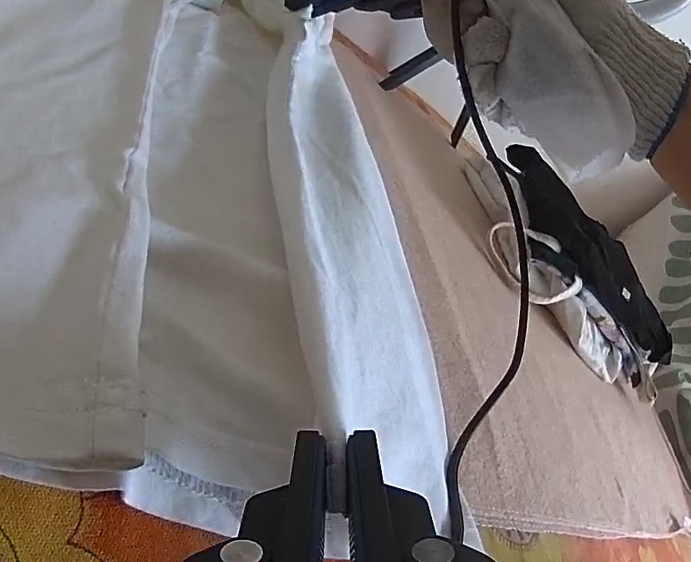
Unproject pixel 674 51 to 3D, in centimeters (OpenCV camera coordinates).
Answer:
(15.3, -10.9, 20.1)

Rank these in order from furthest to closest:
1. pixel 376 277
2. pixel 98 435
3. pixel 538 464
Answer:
pixel 538 464
pixel 376 277
pixel 98 435

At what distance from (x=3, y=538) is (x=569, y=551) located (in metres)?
0.258

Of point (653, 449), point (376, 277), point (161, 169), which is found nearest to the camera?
point (161, 169)

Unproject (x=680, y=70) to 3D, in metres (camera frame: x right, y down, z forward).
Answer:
(0.154, -0.099, 0.201)

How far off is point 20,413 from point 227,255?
97 millimetres

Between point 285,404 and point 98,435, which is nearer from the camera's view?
point 98,435

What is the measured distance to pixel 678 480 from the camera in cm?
54.9

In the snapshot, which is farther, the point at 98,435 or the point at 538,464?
the point at 538,464

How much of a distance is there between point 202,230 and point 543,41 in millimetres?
169

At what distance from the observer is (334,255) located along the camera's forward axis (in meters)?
0.221

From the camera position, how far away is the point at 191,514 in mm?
116

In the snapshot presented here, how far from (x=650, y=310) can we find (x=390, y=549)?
1.846 feet

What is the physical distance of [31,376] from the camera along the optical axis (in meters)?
0.100

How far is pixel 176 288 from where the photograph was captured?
0.506ft

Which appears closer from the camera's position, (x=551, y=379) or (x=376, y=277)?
(x=376, y=277)

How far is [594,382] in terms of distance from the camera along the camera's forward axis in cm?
46.2

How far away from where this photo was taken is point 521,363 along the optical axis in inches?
13.29

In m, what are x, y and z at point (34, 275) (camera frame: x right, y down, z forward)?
(-0.075, -0.002, 0.115)

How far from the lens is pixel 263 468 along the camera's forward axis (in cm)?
13.8

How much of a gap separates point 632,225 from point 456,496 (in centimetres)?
90.3

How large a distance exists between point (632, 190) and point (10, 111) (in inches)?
39.09

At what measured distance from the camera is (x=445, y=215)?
41.6 cm
